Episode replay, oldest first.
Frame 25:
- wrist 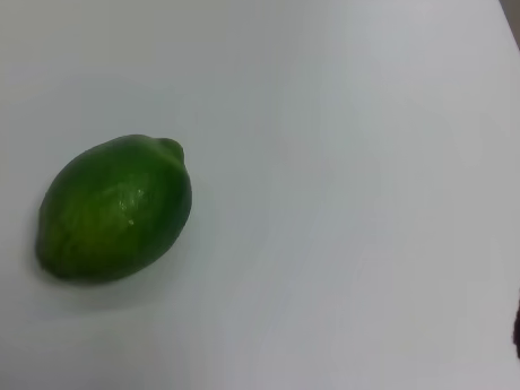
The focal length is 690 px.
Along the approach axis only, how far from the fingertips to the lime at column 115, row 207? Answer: The lime at column 115, row 207: 19.5 cm.
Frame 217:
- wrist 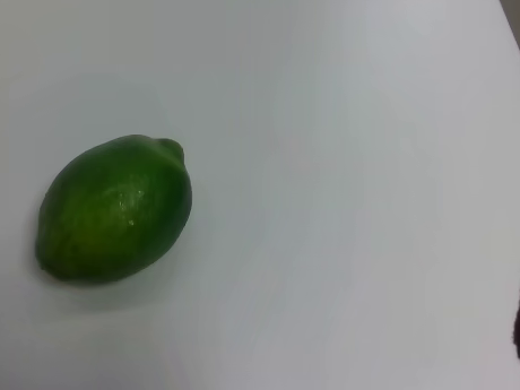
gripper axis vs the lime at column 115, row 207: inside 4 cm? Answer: no
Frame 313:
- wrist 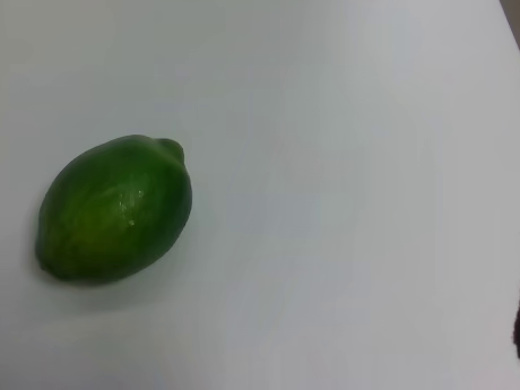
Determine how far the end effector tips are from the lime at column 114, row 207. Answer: It measures 22.2 cm.
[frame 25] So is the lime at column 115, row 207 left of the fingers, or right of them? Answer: It's left for the lime at column 115, row 207.
